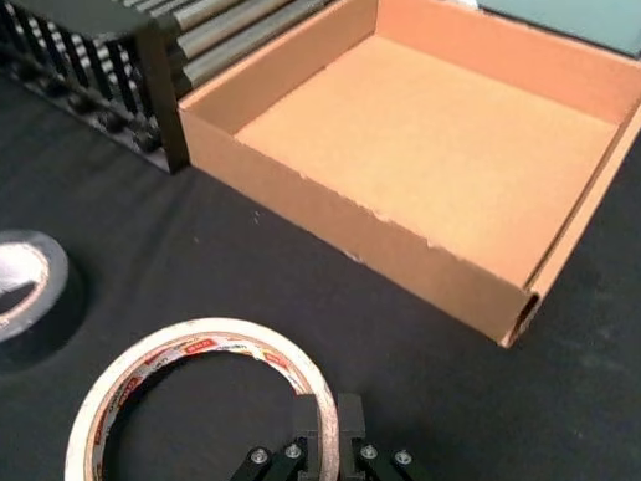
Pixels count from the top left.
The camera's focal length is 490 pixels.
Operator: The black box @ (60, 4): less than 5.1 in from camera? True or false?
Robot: False.
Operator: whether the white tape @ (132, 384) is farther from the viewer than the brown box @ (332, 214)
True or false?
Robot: False.
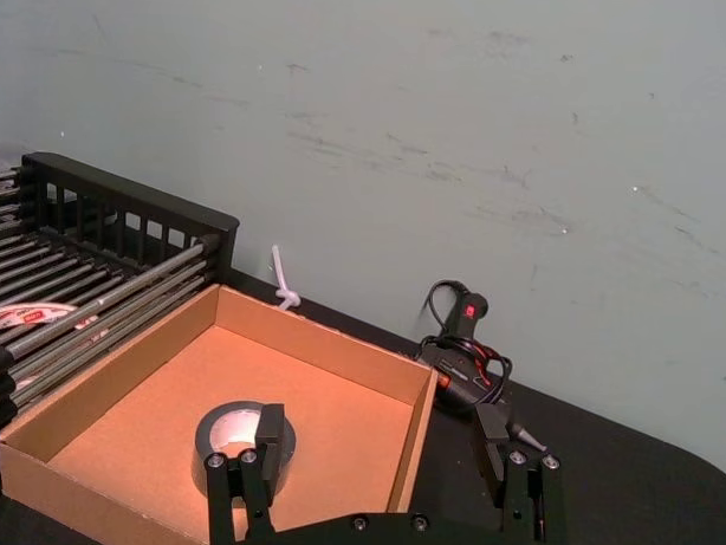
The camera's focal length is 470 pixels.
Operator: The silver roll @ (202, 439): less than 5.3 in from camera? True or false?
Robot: False.
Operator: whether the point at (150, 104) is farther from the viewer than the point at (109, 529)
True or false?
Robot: True.
